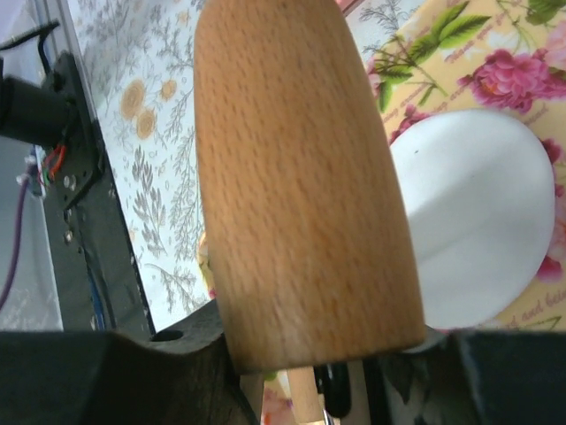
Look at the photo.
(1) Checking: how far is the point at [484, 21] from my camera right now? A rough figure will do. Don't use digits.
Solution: one hundred eighty-six millimetres
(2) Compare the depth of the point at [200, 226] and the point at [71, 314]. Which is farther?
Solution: the point at [71, 314]
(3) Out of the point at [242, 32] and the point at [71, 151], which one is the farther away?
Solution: the point at [71, 151]
